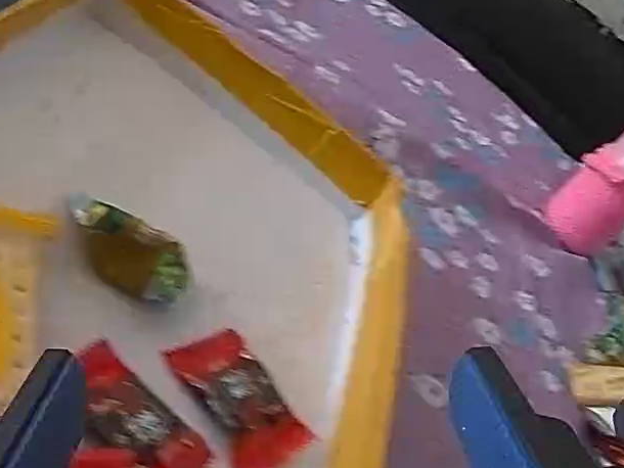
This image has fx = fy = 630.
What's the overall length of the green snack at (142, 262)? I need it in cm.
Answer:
About 5 centimetres
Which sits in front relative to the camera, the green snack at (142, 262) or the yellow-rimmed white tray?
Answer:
The green snack
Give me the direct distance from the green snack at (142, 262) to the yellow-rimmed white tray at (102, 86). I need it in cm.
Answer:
About 13 centimetres
